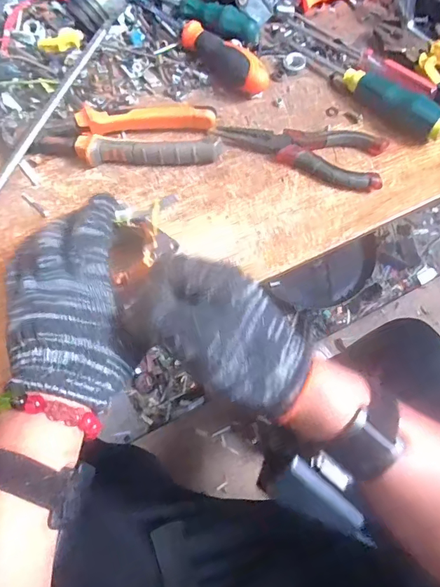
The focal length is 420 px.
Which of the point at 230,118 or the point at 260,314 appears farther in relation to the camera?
the point at 230,118

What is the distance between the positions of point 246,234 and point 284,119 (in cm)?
12.9

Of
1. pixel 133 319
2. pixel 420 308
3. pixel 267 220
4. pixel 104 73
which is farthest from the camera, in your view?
pixel 420 308

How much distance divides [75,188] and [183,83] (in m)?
0.157

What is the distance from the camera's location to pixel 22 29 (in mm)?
443

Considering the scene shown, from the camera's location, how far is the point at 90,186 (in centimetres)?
39.2

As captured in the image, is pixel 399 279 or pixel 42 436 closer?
pixel 42 436

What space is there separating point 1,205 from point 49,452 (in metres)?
0.235

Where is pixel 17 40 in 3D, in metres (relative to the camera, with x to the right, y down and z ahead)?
(-0.208, -0.260, 0.435)

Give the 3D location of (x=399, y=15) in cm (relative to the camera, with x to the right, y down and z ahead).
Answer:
(18.8, -29.0, 44.2)

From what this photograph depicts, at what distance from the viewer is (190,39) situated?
1.391ft

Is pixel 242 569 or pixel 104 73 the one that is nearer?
pixel 242 569

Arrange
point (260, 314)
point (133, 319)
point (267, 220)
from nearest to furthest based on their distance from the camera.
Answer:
1. point (260, 314)
2. point (133, 319)
3. point (267, 220)

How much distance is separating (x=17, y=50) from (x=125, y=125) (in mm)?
152

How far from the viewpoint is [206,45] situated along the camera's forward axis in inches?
16.53

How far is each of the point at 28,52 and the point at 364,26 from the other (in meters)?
0.355

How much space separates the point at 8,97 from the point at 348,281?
0.897 meters

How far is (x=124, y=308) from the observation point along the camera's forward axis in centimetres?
31.8

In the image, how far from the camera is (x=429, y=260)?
1.170 metres

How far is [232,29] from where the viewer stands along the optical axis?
42.5 centimetres

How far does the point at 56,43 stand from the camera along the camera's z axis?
43.5cm

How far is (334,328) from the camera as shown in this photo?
110.9 centimetres

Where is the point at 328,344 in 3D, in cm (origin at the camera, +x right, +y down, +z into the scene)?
(26.6, 12.5, 104.2)
